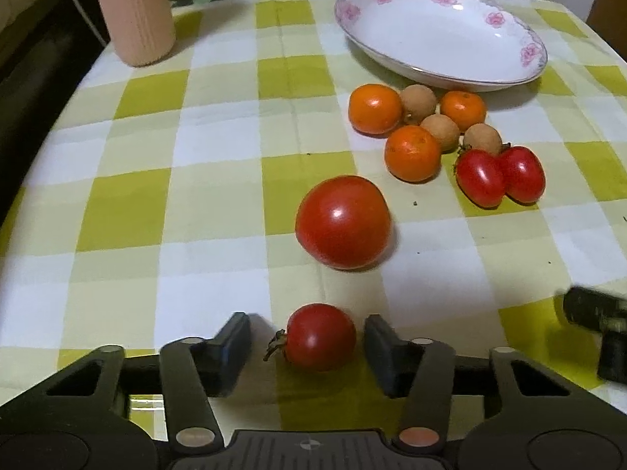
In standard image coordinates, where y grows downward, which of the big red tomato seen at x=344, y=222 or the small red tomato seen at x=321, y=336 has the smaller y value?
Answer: The big red tomato.
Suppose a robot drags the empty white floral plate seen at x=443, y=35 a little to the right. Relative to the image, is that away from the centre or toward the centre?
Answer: Away from the centre.
